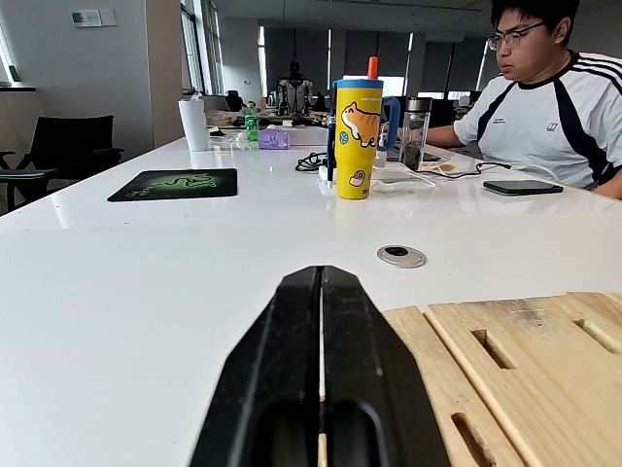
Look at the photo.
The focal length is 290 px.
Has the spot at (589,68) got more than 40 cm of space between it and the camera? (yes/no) yes
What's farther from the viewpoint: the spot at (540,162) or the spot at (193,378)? spot at (540,162)
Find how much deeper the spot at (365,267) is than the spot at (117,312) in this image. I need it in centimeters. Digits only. 8.0
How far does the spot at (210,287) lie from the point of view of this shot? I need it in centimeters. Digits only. 30.5
